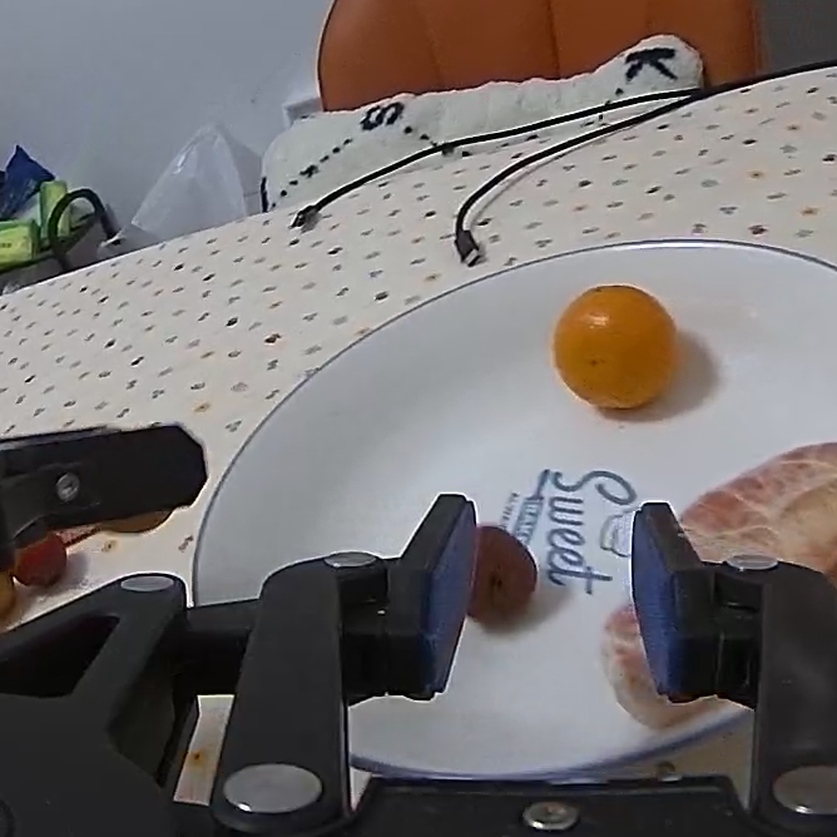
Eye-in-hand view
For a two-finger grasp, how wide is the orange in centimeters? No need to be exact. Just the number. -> 4
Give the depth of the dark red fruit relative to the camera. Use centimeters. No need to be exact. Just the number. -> 23
